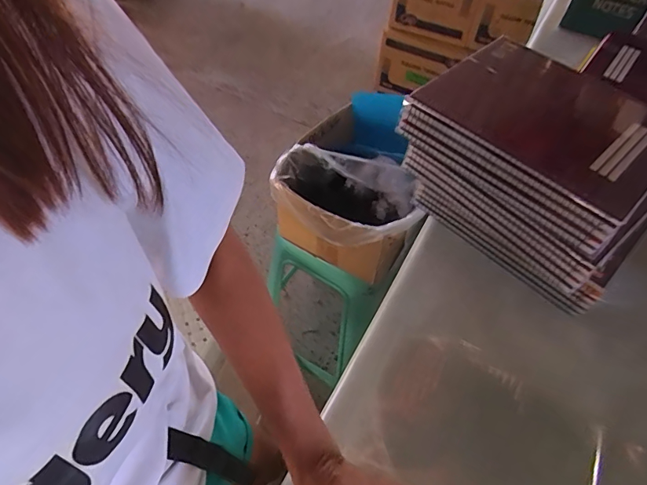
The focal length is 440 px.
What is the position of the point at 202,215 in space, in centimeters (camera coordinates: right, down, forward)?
(-9.3, -2.1, 33.9)

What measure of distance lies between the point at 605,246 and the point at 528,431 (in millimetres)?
198

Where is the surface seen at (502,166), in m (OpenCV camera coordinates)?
(0.184, -0.078, 0.453)

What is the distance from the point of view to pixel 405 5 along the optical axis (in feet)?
4.85

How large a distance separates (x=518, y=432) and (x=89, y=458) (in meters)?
0.40

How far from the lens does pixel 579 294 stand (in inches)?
19.55

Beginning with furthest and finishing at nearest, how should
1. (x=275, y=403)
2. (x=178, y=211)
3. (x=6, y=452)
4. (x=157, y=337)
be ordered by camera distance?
(x=275, y=403), (x=178, y=211), (x=157, y=337), (x=6, y=452)

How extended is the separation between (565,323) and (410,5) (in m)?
1.30

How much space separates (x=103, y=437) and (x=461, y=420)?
35.3cm

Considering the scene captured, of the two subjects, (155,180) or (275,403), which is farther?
(275,403)

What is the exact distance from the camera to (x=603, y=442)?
17.38 inches

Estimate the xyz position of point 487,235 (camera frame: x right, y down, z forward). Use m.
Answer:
(0.200, -0.009, 0.536)

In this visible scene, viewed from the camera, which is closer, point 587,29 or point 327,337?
point 587,29

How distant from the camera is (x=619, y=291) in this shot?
0.54 m

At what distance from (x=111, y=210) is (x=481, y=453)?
407 mm

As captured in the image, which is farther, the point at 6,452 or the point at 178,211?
the point at 178,211

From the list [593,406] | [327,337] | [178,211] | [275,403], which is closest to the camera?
[178,211]

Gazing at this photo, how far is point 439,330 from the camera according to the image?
1.673ft

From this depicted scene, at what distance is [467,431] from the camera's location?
1.465 ft

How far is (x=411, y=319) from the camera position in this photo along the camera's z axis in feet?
1.69

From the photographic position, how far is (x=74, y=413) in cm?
20.1

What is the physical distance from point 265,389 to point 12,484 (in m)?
0.21

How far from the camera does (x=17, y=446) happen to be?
0.18 meters
